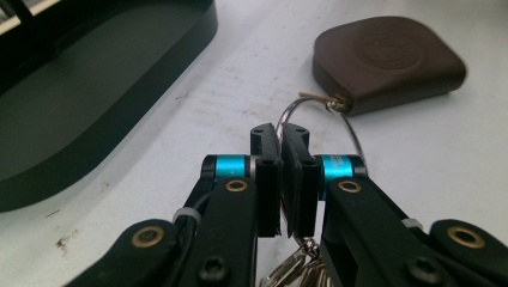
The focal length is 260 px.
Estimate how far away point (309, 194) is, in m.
0.085
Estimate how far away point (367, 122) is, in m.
0.200
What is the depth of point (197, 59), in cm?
25.1
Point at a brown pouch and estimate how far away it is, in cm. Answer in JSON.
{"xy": [387, 63], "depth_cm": 19.6}
